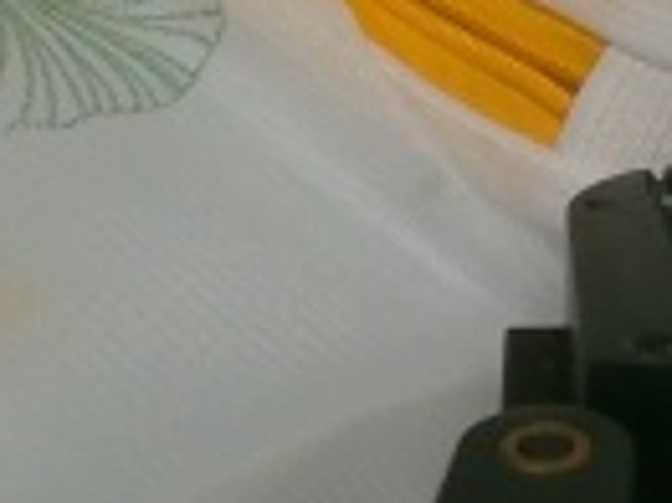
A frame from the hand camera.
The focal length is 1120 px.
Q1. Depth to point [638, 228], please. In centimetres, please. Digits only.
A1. 8

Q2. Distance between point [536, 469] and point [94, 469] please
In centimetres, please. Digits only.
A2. 6

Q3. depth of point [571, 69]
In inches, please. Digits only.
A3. 4

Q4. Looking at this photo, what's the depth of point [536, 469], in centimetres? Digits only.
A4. 6

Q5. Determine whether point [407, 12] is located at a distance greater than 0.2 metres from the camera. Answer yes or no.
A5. no

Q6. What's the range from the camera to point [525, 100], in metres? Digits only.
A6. 0.10

